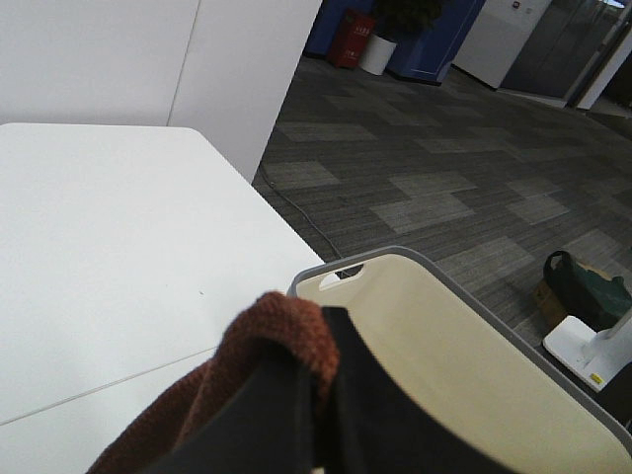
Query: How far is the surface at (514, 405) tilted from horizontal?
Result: 83°
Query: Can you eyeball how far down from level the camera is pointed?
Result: 31°
